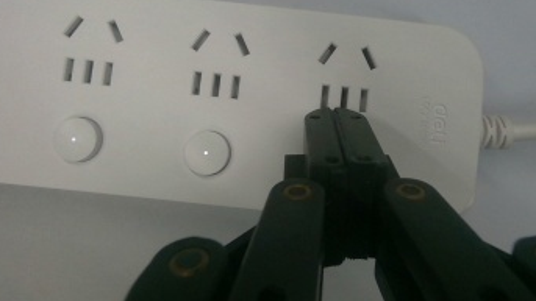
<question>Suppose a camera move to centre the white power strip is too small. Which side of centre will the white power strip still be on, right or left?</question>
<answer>left</answer>
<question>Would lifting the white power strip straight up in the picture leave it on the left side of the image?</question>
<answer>yes</answer>
